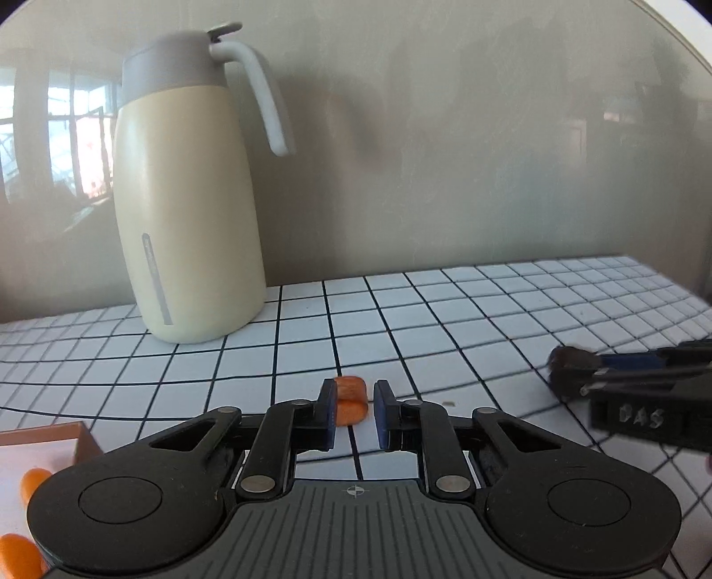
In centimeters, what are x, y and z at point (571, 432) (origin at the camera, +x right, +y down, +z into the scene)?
(13.4, 7.8, 16.6)

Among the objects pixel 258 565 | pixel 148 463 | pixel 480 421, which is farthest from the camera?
pixel 480 421

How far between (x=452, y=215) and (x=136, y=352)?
397mm

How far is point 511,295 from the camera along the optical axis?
13.05 inches

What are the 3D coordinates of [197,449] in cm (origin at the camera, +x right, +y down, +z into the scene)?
(-3.9, 3.5, 7.0)

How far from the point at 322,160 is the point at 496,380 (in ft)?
0.969

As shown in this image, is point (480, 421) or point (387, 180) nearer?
point (480, 421)

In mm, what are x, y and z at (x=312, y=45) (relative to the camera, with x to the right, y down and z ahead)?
(-51, -299, 292)

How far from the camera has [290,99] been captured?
0.319m

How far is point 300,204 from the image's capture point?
1.232ft

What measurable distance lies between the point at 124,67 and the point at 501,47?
1.435 feet

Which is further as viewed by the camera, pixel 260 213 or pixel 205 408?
pixel 260 213

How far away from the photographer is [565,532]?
0.133 ft

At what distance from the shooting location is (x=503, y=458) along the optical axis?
6.8cm

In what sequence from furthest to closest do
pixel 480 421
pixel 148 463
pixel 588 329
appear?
pixel 588 329, pixel 480 421, pixel 148 463

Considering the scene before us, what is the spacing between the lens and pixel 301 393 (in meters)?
0.218

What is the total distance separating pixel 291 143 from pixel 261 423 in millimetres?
228

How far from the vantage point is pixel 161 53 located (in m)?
0.169

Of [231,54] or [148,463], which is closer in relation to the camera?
[148,463]

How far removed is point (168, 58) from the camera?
0.570 feet

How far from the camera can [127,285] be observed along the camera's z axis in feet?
1.235

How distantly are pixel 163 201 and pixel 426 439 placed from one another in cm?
24.4

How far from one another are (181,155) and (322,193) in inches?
7.48
